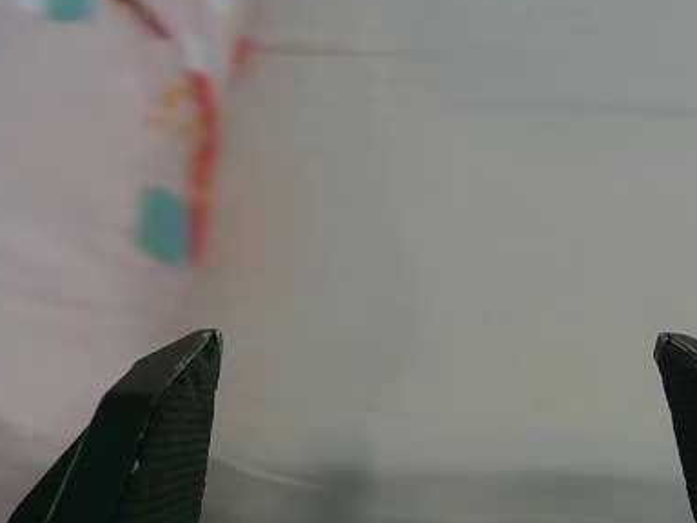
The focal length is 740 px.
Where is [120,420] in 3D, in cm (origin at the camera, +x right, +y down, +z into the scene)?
(-2.6, 1.8, 8.5)

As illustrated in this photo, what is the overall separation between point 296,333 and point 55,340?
0.13m

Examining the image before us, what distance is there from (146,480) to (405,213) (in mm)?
332

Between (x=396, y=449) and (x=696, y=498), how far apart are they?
0.847 ft

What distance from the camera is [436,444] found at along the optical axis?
346mm

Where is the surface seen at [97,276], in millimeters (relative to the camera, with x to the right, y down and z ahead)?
(-97, 6, 288)

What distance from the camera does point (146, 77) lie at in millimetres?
345

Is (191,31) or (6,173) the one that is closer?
(6,173)

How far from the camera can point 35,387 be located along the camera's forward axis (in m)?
0.27

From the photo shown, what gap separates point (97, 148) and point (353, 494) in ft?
0.65

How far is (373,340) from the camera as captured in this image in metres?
0.37

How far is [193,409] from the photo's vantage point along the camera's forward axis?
0.10 m

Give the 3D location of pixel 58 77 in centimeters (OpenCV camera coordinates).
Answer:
(-12.9, -8.2, 33.3)

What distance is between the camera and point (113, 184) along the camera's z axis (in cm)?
31.1

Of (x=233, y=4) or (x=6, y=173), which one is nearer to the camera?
(x=6, y=173)

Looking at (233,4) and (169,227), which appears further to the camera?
(233,4)

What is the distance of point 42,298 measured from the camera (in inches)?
10.99

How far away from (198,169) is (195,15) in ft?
0.31

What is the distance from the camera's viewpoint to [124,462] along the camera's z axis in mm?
78

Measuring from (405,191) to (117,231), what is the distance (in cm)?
16.8

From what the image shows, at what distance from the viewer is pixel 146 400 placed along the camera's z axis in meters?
0.09
